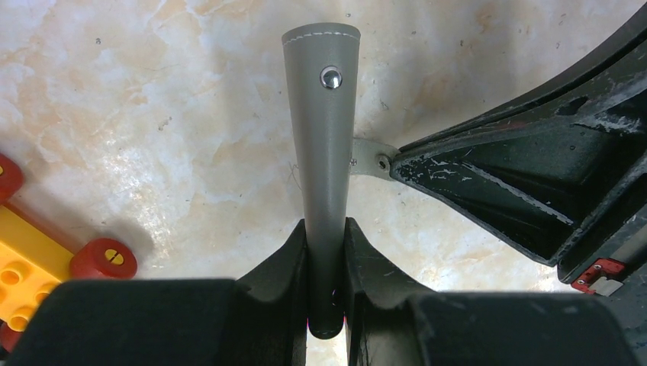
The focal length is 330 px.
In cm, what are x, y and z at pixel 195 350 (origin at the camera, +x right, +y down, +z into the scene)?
(-1.2, 1.5, 3.0)

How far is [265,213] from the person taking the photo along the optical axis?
0.18 m

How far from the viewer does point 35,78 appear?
148 millimetres

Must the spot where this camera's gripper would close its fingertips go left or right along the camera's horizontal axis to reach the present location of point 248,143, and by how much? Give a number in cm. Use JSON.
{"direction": "left", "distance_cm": 4.2}

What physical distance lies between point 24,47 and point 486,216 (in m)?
0.22

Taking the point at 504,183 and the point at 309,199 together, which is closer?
the point at 309,199

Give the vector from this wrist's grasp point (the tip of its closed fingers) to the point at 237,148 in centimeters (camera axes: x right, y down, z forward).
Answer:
(-4.8, -3.7, 2.3)

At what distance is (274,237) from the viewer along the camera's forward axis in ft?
0.62

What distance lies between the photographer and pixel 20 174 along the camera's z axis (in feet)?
0.51

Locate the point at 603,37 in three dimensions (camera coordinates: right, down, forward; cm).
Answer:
(16.3, -8.6, 19.3)

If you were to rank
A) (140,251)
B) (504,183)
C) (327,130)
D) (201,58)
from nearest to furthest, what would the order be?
(327,130)
(504,183)
(201,58)
(140,251)

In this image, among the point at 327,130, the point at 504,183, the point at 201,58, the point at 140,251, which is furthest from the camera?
the point at 140,251

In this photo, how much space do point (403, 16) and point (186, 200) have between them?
14.9cm

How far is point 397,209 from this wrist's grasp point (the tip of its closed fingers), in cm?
6.5

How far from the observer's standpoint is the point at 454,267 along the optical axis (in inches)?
8.63

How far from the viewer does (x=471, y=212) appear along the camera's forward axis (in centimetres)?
15.1

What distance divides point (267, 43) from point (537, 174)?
0.14 metres

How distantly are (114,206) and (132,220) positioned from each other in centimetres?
1.1

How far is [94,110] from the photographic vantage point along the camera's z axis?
15.6 cm

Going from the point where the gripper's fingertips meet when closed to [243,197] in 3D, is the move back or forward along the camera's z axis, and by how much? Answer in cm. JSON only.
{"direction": "forward", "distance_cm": 3.1}

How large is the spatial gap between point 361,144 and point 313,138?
8.4 centimetres

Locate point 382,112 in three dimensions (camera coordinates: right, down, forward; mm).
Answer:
(29, -39, 181)

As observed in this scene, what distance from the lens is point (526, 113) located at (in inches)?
4.91

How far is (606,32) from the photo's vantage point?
192mm

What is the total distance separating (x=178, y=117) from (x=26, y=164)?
7.5 centimetres

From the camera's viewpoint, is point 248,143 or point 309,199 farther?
point 248,143

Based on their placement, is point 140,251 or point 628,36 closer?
point 628,36
